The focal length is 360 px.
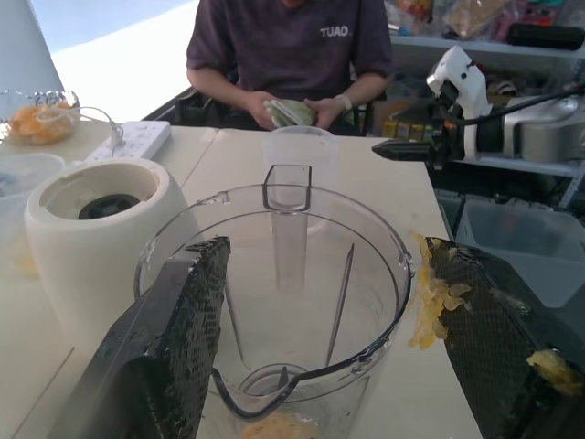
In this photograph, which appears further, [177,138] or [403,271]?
[177,138]

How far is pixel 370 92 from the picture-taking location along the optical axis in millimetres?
989

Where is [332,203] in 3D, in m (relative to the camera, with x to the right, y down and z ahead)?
(0.025, -0.010, 0.212)

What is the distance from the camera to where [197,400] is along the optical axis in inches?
2.88

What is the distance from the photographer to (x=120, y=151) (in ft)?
1.91

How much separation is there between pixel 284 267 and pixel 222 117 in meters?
0.90

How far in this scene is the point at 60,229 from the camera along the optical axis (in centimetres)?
23.3

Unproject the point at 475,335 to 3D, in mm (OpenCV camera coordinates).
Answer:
(39, 24, 74)

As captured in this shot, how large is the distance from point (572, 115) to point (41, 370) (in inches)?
20.86

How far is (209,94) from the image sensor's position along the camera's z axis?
1.00 metres

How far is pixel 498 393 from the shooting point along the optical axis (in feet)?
0.22

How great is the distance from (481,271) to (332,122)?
90.5 centimetres

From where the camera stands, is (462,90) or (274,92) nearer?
(462,90)

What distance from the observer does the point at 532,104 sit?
34.7cm

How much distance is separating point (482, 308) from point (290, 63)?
39.58 inches

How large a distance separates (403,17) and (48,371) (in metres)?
1.55

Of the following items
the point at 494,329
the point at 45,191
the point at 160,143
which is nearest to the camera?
the point at 494,329

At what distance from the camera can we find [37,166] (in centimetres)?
40.1

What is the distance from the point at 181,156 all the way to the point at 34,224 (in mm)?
409

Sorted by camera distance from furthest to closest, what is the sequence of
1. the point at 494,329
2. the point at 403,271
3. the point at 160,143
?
the point at 160,143, the point at 403,271, the point at 494,329

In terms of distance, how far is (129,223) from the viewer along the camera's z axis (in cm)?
24.4

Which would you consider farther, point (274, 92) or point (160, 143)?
point (274, 92)

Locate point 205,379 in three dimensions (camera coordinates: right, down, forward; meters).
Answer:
(-0.018, 0.035, 0.078)
